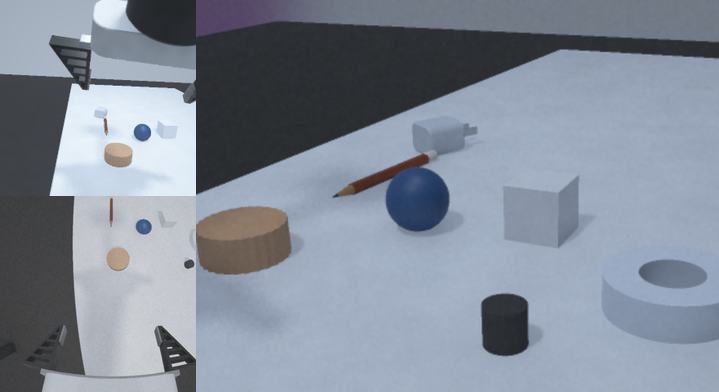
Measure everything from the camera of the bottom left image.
With the gripper as reference, the ball at x=143, y=226 sits to the right.
Laterally, the cube at x=167, y=219 lies away from the gripper tips by 14.0 cm to the right.
Checking the cylinder at x=189, y=264 against the pencil at x=111, y=210, the one nearer my gripper is the cylinder.
The camera's distance to the cap at x=118, y=259 comes out to 27.8 cm.
Only counting the approach direction, the cube at x=167, y=219 is forward of the fingertip plane by 22.9 cm.
The approach depth from the fingertips to the ball at x=143, y=226 is about 21.1 cm.
